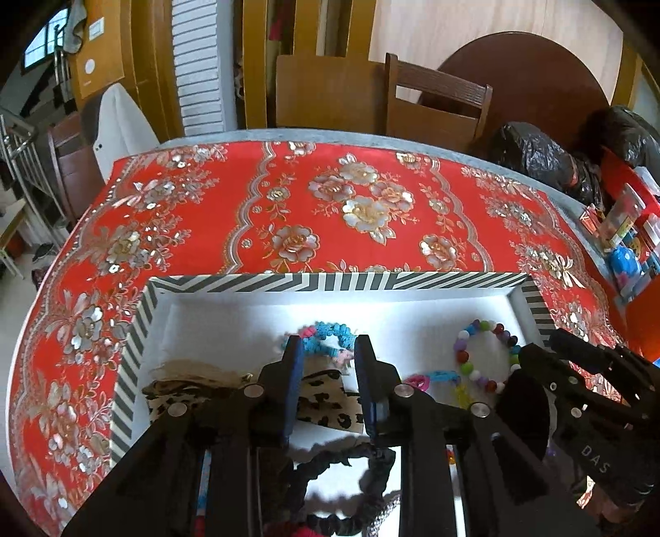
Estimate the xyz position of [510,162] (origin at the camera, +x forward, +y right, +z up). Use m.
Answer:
(0.560, 0.537, 0.344)

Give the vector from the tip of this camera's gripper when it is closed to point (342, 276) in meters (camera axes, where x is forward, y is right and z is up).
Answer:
(0.040, 0.008, 0.035)

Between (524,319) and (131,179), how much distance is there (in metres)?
0.563

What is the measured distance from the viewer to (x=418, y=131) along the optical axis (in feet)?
2.230

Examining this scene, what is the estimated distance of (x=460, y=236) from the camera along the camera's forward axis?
0.867 ft

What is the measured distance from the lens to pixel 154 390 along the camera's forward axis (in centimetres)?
11.9

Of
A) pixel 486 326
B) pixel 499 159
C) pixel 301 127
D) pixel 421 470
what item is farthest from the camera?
pixel 301 127

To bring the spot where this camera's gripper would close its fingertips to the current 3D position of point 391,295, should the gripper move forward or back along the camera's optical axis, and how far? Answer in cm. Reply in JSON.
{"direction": "forward", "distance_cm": 5.8}

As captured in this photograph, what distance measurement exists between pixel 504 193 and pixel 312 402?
0.445 m

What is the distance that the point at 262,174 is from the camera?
0.303 m

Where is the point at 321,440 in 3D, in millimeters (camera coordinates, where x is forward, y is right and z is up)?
(133, -5, -100)

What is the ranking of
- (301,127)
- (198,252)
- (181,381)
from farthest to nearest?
(301,127)
(198,252)
(181,381)

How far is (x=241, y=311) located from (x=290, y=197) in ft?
0.498

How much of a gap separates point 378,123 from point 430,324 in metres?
0.775

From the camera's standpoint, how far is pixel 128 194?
0.275 m

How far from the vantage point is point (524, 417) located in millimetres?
114

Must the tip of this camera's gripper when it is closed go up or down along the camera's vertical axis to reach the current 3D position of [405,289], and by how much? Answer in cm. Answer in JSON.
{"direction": "up", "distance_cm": 2.6}

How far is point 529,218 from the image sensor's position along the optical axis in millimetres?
320

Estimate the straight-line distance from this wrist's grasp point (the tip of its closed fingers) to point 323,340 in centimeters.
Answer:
4.2

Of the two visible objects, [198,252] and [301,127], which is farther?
[301,127]

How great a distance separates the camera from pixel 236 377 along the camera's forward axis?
0.135 meters

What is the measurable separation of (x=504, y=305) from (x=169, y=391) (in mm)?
282

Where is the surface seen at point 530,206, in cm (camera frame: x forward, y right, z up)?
(34.6, 36.7, 13.0)

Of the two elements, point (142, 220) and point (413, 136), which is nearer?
point (142, 220)

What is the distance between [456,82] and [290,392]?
0.907 metres

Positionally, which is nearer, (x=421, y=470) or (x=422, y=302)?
(x=421, y=470)

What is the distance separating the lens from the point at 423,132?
0.681 m
